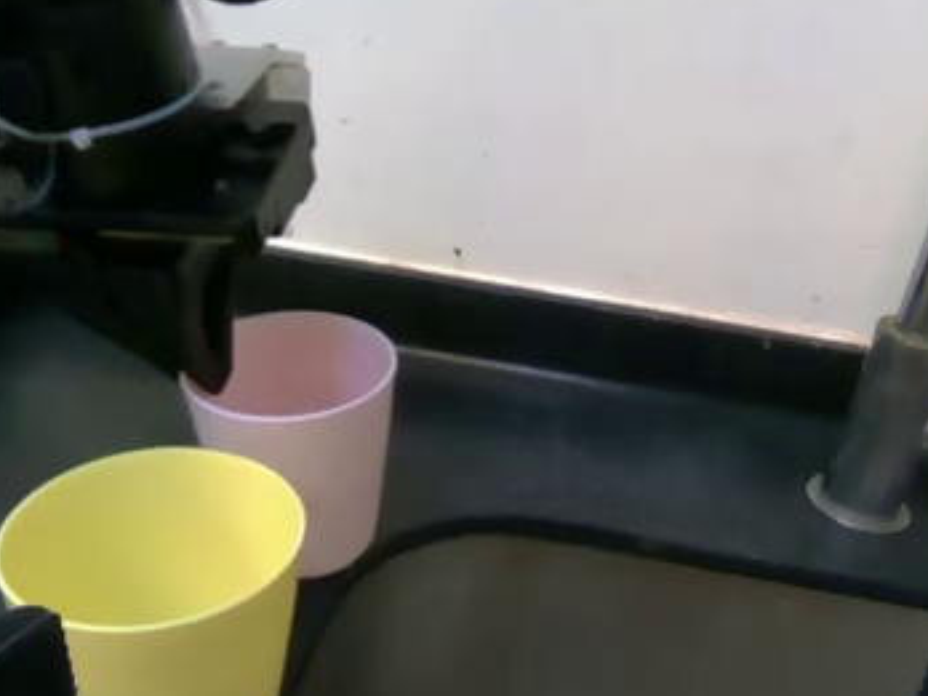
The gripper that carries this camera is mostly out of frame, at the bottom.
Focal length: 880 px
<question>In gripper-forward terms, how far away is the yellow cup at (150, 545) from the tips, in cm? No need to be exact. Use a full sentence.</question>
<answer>The remaining forward travel before the fingers are even with the yellow cup at (150, 545) is 14 cm.</answer>
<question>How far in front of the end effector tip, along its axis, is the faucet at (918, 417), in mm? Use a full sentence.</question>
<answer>The approach depth from the fingertips to the faucet at (918, 417) is about 255 mm.</answer>
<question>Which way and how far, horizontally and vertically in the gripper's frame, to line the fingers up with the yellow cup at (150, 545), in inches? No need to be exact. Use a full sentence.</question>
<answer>To center the yellow cup at (150, 545) on the tool axis, the gripper moves 4 in to the left and 4 in down.</answer>
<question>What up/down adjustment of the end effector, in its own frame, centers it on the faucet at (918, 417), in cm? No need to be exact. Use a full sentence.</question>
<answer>For the arm to point straight at the faucet at (918, 417), its up/down shift in the tool frame is 12 cm down.</answer>
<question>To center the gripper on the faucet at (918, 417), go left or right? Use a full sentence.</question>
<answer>The lateral correction needed for the faucet at (918, 417) is to the right.</answer>
